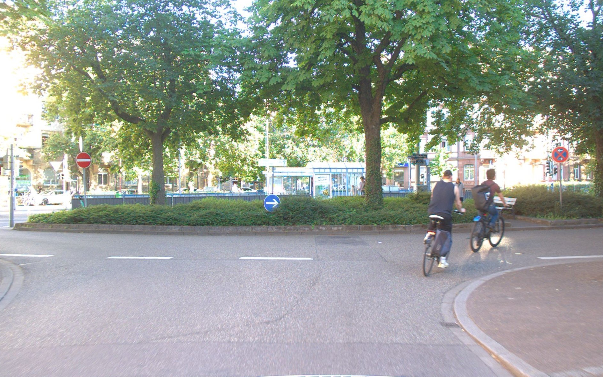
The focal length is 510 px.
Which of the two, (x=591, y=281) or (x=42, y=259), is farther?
(x=42, y=259)

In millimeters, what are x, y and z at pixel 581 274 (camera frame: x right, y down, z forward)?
(4433, 1304, 8099)

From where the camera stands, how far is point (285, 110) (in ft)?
78.4

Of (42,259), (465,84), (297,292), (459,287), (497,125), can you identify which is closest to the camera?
(297,292)

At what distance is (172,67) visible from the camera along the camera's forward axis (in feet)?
68.7

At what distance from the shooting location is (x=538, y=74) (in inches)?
805

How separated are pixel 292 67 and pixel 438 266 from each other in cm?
1116

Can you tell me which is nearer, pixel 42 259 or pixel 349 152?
pixel 42 259

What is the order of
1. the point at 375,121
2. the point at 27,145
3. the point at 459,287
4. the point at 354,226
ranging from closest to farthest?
the point at 459,287 → the point at 354,226 → the point at 375,121 → the point at 27,145

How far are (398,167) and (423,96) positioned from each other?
51.6 meters

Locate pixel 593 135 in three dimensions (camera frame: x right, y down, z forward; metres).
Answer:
(11.93, -2.07, 20.84)

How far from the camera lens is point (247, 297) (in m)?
7.08

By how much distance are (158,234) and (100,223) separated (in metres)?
3.10

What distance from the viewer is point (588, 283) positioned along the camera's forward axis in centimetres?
740

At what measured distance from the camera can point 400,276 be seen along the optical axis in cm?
850

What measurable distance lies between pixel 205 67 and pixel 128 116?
467cm

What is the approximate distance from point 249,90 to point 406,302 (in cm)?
1601

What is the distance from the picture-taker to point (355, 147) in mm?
54731

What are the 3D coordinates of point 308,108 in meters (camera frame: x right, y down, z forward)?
(0.27, -3.20, 21.41)

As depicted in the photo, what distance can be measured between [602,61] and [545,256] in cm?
1790

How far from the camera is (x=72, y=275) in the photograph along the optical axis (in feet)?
30.6

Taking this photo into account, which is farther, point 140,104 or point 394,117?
point 140,104

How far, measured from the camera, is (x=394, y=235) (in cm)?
1562
